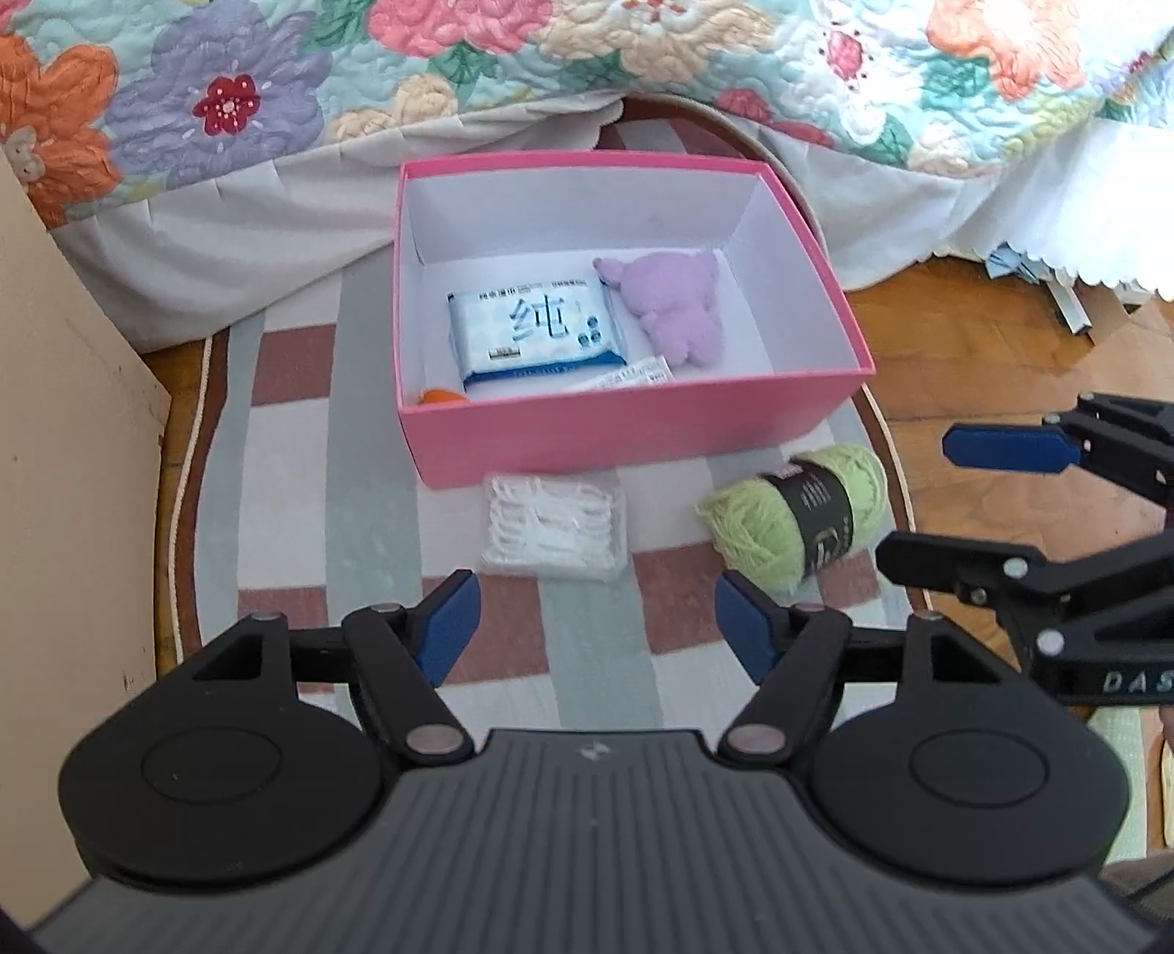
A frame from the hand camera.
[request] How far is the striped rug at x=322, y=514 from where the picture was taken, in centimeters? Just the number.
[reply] 32.8
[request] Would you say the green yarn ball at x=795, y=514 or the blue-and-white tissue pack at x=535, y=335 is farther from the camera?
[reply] blue-and-white tissue pack
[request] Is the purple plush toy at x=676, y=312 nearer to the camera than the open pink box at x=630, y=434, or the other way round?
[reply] open pink box
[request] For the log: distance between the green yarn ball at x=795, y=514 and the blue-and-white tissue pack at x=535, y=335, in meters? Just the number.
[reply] 0.215
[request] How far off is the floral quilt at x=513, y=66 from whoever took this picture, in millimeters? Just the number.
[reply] 331
